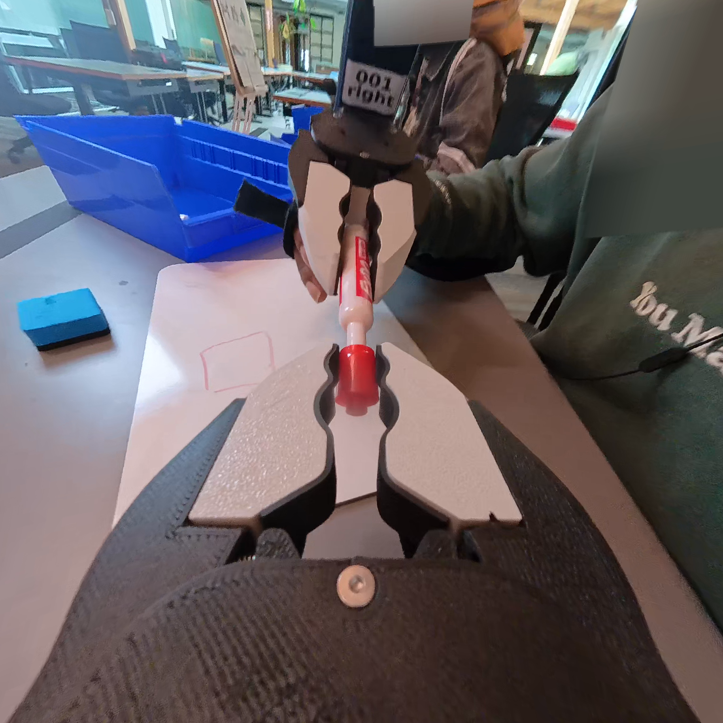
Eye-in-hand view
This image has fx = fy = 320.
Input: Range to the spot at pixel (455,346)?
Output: 0.316 m
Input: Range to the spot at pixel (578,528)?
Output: 0.062 m
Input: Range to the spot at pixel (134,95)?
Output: 2.529 m
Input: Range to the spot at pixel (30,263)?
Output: 0.342 m
